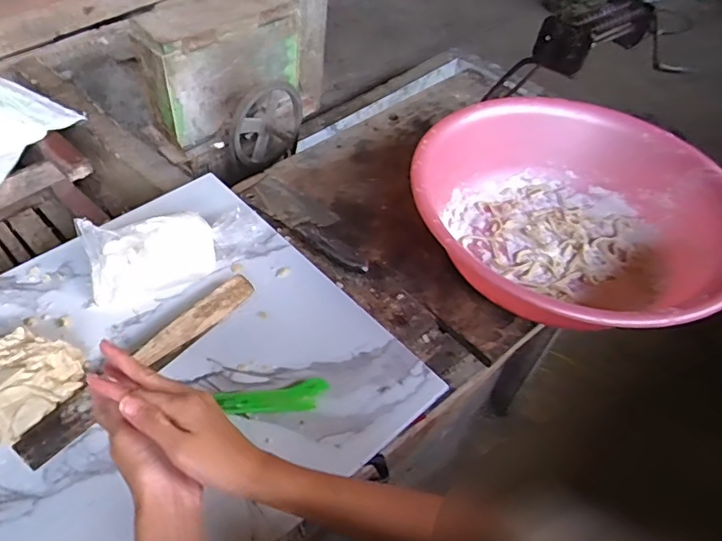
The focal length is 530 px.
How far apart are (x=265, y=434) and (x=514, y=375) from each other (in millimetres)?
953

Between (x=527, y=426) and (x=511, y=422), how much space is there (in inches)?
1.72

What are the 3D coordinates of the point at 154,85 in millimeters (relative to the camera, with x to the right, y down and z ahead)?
(-425, -381, 1047)

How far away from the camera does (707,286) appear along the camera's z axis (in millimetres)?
690

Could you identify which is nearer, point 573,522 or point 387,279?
point 387,279

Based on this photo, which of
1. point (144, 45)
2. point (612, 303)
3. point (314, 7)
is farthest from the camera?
point (314, 7)

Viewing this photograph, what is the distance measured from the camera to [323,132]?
2035 mm

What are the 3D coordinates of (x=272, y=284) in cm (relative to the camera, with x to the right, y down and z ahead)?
(-11.7, 1.9, 68.6)

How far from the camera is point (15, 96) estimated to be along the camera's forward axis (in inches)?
42.74

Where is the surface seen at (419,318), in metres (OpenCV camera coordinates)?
(0.075, 0.062, 0.692)

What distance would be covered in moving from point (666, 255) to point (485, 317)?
0.884ft

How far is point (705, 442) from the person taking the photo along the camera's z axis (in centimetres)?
158.9

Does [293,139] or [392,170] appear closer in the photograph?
[392,170]

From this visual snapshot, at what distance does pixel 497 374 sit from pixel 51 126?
122.2 centimetres

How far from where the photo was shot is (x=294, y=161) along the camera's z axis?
0.88 m

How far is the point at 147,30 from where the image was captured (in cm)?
98.3

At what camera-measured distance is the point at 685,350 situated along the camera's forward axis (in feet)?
4.75

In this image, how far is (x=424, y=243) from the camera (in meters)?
0.76

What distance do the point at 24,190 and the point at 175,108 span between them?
420mm

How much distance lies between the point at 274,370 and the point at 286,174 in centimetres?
35.8

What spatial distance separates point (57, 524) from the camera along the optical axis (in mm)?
483

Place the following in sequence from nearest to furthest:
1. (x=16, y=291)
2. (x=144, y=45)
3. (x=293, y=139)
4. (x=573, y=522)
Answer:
(x=16, y=291) < (x=144, y=45) < (x=293, y=139) < (x=573, y=522)

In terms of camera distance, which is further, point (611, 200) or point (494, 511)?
point (494, 511)
